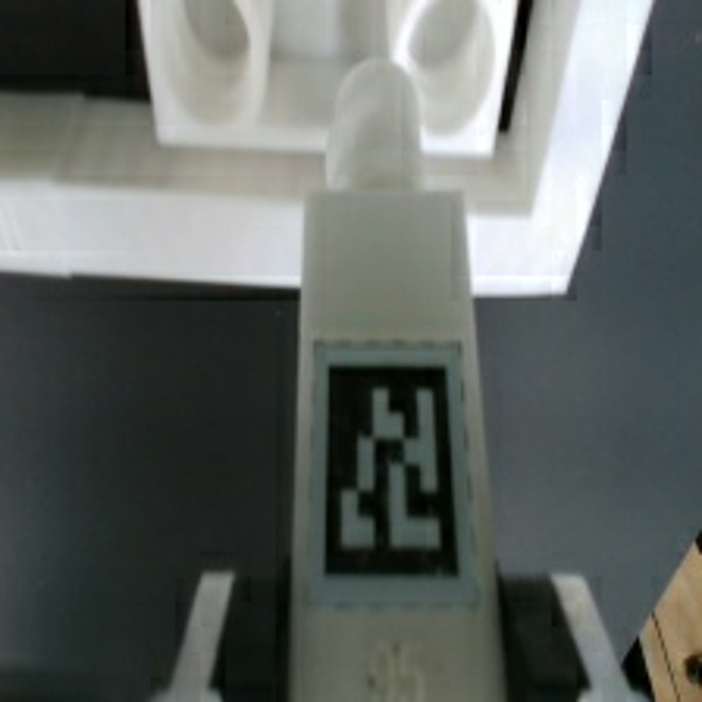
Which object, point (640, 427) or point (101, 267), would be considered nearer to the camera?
point (101, 267)

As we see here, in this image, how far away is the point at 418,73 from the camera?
16.3 cm

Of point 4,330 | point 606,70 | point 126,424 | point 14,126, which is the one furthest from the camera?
point 126,424

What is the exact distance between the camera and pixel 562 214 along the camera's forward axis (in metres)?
0.164

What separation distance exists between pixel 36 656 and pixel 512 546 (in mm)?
310

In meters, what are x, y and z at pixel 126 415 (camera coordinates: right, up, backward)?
(-0.109, -0.019, -0.237)

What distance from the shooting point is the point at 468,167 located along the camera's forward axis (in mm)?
171

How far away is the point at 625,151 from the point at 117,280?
20.3cm

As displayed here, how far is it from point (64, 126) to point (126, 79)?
0.022m

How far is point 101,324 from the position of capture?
21.4 centimetres

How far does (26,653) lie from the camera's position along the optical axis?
1.068 feet

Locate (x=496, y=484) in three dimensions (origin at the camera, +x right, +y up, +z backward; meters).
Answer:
(0.077, -0.043, -0.270)

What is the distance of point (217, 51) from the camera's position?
0.161 m

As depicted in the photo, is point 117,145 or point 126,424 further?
point 126,424

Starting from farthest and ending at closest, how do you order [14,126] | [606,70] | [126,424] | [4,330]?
[126,424], [4,330], [14,126], [606,70]

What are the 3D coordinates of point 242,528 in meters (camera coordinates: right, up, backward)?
(-0.064, -0.058, -0.278)

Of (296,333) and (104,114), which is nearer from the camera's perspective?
(104,114)

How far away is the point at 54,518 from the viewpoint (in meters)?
0.268

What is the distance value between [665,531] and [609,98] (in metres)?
0.212

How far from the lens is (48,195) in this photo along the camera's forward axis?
0.510ft

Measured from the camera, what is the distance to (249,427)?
0.244m

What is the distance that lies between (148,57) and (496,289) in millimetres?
119

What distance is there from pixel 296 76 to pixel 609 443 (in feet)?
0.645
